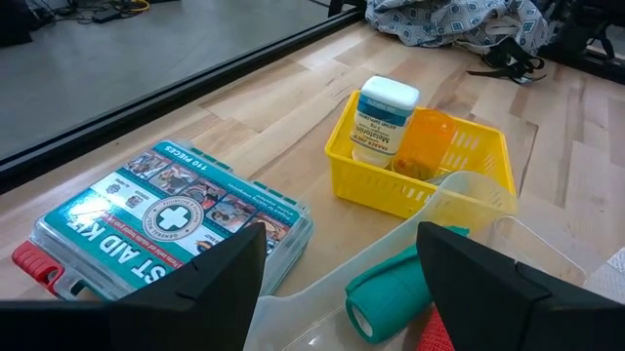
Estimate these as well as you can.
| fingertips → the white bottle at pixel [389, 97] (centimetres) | 18.3 |
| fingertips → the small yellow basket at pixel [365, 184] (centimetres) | 15.6 |
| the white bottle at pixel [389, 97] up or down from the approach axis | up |
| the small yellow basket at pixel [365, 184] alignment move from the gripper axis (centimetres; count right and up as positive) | [3.1, -3.9] |
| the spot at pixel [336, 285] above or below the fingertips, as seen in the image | below |
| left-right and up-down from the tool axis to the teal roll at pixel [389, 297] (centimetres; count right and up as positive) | [3.6, -8.3] |
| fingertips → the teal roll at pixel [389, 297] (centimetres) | 11.1 |
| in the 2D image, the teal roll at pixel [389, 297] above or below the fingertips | below |
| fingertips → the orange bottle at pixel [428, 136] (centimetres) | 21.7 |
